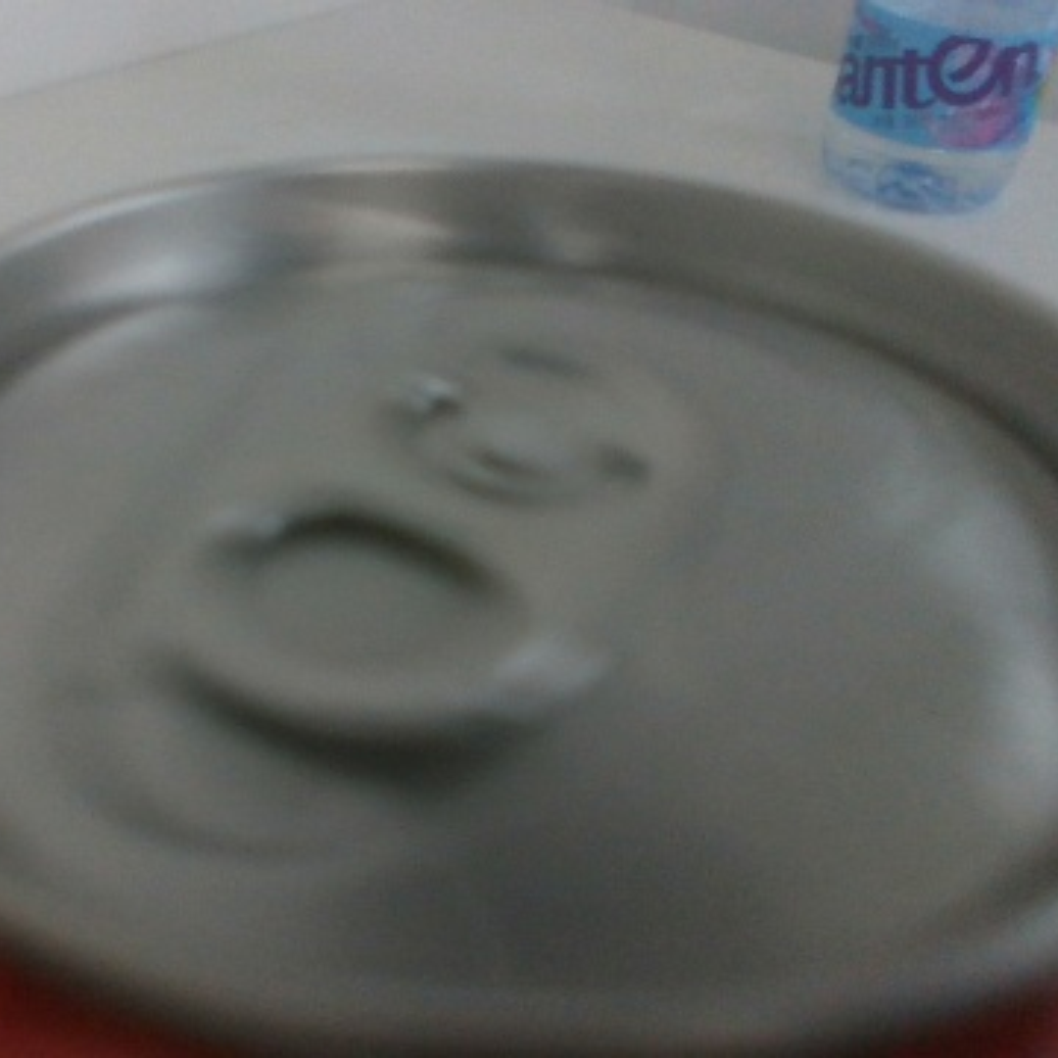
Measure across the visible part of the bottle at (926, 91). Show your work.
True size: about 6.1 cm
Opposite edges: (842, 73), (1037, 116)
Apparent size = sqrt((1037 - 842)^2 + (116 - 73)^2) = 200 px
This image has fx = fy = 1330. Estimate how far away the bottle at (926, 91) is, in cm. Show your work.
Distance from the camera = focal length * true size / apparent size = 1330 * 6.1 / 200 = 40.6 cm
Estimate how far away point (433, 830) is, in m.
0.20
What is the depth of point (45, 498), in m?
0.26
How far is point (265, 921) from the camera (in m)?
0.19
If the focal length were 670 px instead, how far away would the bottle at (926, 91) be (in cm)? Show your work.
Distance from the camera = focal length * true size / apparent size = 670 * 6.1 / 200 = 20.4 cm
